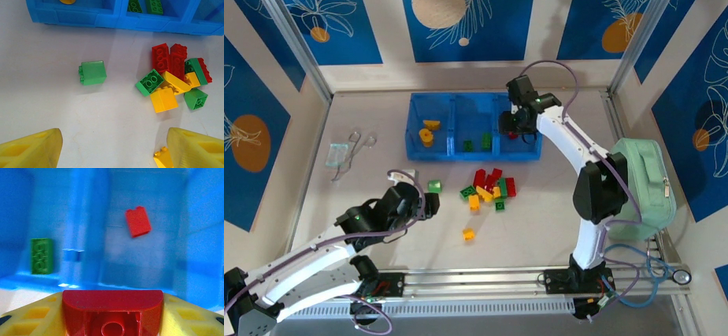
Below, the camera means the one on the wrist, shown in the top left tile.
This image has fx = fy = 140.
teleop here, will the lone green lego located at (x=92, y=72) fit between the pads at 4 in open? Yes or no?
yes

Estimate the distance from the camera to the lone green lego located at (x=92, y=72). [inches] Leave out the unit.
9.1

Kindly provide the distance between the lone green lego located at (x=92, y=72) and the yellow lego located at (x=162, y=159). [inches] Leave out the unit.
7.4

